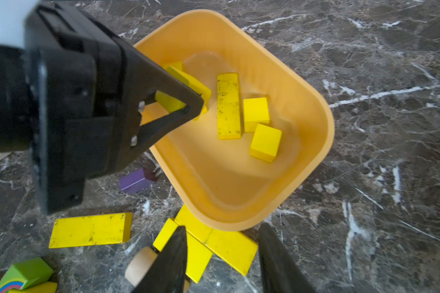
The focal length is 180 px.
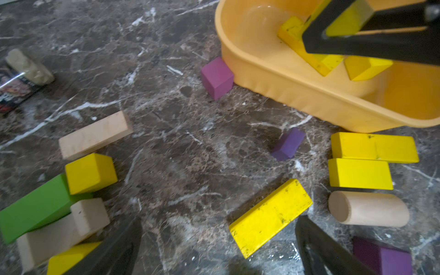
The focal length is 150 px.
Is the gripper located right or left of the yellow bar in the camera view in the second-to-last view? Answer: Right.
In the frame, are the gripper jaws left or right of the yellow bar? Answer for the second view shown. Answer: Left.
